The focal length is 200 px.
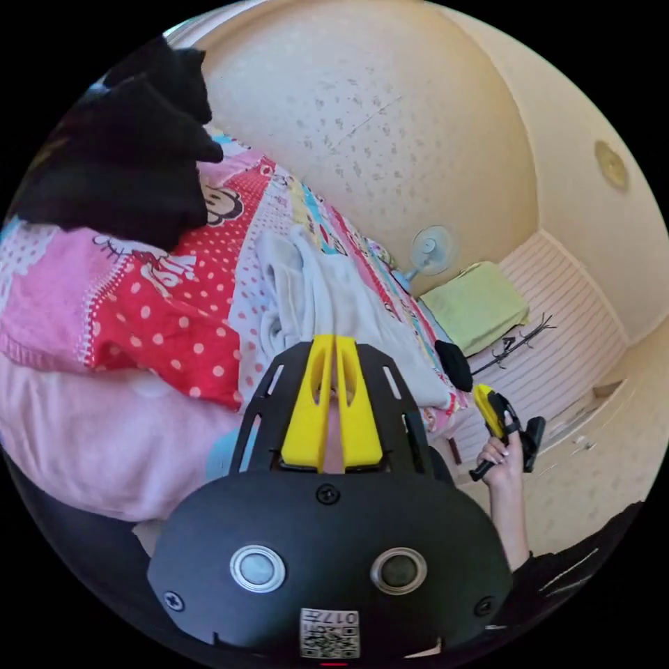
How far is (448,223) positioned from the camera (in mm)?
1590

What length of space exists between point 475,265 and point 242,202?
276.3cm

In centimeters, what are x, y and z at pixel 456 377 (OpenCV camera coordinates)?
(63.8, 19.3, 92.8)

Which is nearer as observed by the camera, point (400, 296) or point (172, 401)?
point (172, 401)

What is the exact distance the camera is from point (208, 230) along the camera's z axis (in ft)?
0.727

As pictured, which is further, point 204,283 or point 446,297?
point 446,297

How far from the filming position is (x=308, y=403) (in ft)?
0.262

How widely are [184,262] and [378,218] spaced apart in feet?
5.646

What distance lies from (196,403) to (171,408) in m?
0.018

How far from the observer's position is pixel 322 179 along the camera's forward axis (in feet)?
3.778

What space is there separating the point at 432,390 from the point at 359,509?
0.415 m

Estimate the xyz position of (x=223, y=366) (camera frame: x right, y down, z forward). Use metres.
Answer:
(-0.080, 0.018, 0.125)

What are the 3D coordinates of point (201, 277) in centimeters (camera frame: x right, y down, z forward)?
(-14.3, -6.7, 17.4)

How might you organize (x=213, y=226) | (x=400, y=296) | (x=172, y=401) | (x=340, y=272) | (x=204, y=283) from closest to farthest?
1. (x=172, y=401)
2. (x=204, y=283)
3. (x=213, y=226)
4. (x=340, y=272)
5. (x=400, y=296)

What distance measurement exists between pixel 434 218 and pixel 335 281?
1.881m

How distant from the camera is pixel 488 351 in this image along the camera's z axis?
1959 mm

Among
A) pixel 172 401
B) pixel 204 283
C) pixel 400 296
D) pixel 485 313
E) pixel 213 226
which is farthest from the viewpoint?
pixel 485 313

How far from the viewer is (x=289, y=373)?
9.2 centimetres

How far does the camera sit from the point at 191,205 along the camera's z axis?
0.171 meters

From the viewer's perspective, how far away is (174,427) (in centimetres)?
9.1

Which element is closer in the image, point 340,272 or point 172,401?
point 172,401

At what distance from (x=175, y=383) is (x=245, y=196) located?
1.533ft

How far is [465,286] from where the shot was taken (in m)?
2.096
